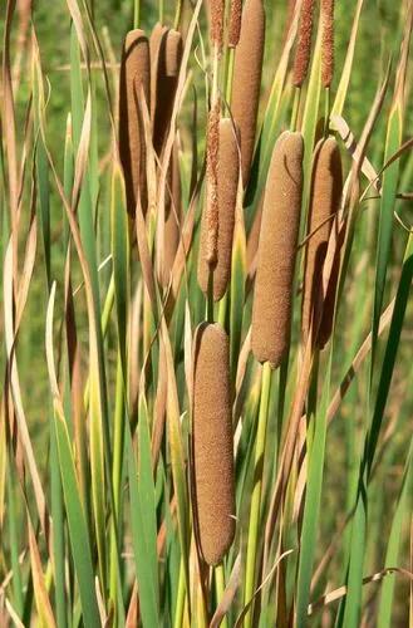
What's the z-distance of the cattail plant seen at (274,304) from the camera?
1.25 m, roughly.
